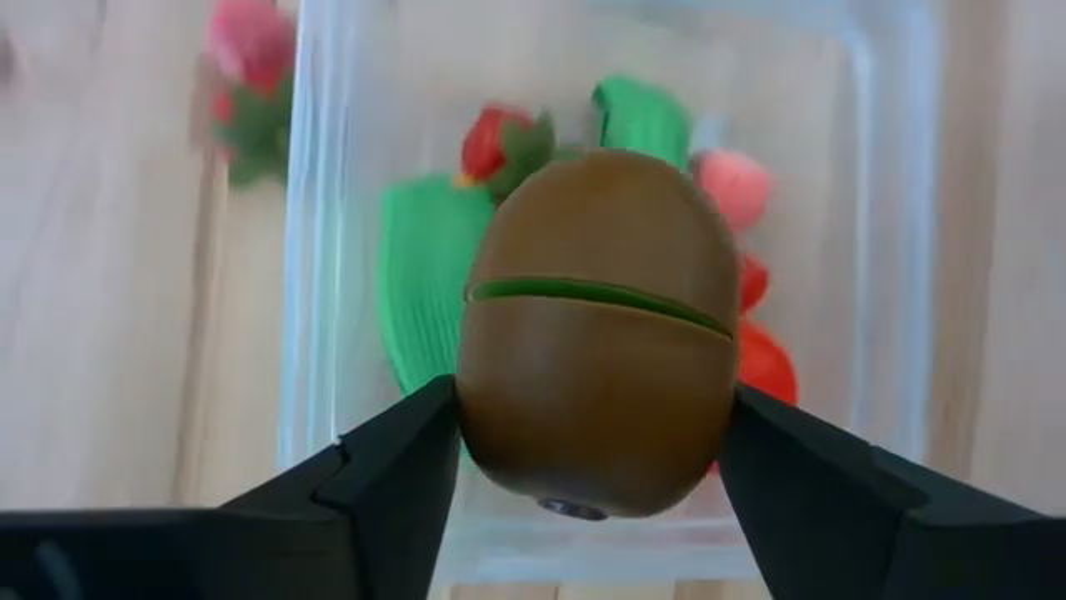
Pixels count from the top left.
Which vertical direction in the frame gets the container at pixel (816, 69) over to the brown egg-shaped kiwi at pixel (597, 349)? Answer in JSON.
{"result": "down"}

The container at pixel (816, 69) is the destination. Which way should the brown egg-shaped kiwi be pushed: left or right? Answer in JSON.
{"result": "right"}

The brown egg-shaped kiwi narrower than 0.02 meters? Answer in JSON.
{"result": false}

If the robot picked up the container at pixel (816, 69) and set it down at the brown egg-shaped kiwi, would the object move farther from the camera or closer to the camera? Answer in JSON.
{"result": "closer"}

